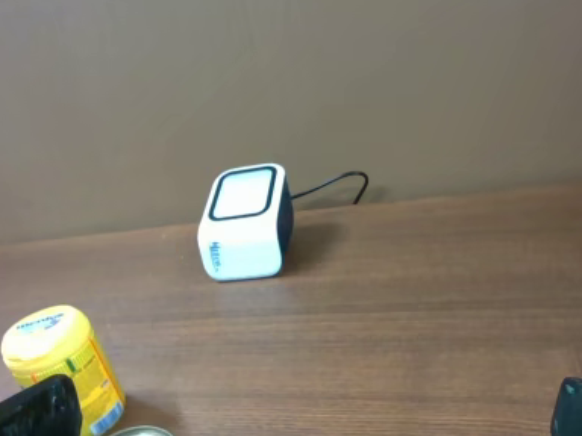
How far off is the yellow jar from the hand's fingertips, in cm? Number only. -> 30.2
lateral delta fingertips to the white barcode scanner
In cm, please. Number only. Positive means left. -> +7.5
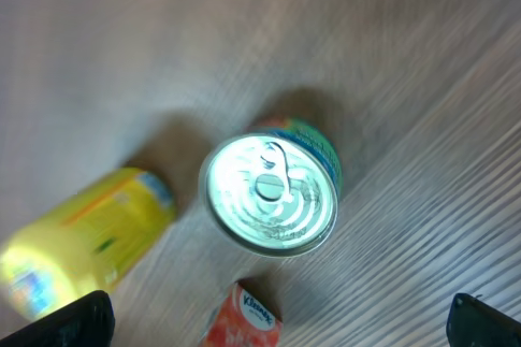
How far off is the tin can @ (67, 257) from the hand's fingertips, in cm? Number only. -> 12.7
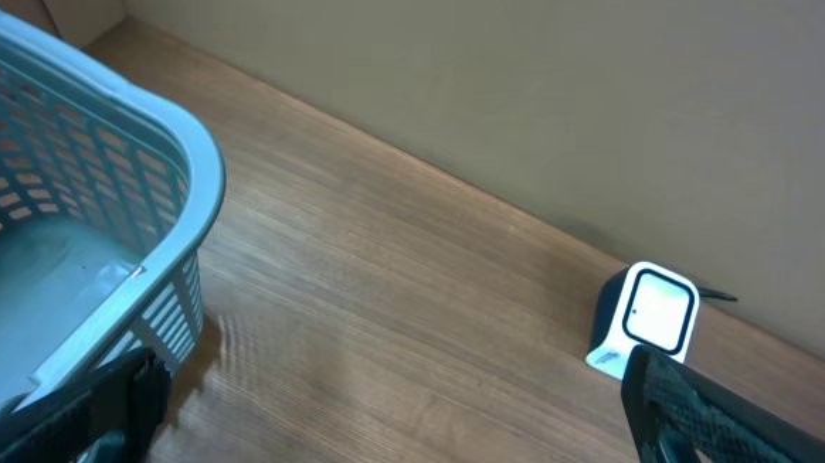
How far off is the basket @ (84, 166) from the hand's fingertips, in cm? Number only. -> 38.7
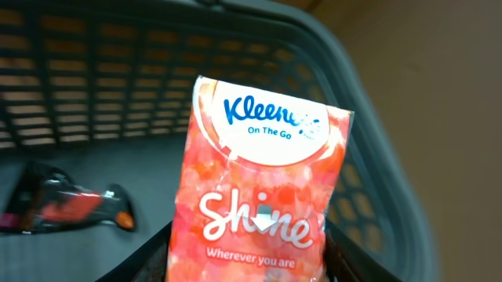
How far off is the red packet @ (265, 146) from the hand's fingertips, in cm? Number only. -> 3.8
